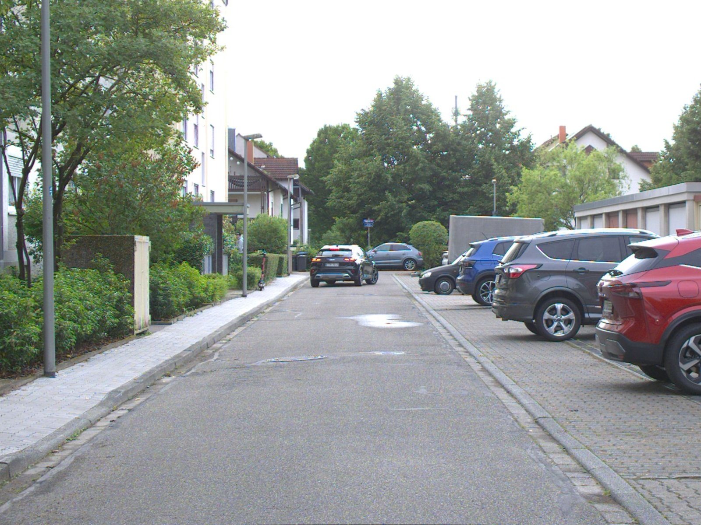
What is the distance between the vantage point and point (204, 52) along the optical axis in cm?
2317

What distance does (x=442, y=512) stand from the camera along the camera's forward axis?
27.7 ft

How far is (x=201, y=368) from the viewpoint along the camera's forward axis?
18632 millimetres

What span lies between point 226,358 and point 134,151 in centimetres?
470

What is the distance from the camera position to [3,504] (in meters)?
8.98

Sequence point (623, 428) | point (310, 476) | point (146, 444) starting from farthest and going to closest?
1. point (623, 428)
2. point (146, 444)
3. point (310, 476)

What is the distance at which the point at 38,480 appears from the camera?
9.75 m

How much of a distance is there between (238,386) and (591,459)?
607 centimetres

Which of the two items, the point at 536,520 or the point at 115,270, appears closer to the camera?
the point at 536,520

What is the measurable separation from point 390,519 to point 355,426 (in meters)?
3.98

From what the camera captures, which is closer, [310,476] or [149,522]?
[149,522]

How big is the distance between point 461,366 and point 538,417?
5164 mm

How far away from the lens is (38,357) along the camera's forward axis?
15636mm

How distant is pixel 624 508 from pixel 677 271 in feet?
21.0

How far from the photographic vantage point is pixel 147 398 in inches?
587

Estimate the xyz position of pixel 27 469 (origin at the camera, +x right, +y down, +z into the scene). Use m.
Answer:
(-2.17, 1.38, 10.12)

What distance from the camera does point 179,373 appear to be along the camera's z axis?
17.9 meters

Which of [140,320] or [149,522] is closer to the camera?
[149,522]

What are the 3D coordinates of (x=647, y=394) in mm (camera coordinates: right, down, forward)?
(2934, 1301, 14822)

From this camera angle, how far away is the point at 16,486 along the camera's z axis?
31.7 feet

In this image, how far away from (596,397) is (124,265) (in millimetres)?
9758

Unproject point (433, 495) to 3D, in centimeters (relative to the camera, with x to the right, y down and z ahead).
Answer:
(50, 139, 902)

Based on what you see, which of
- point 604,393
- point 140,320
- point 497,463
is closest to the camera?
point 497,463
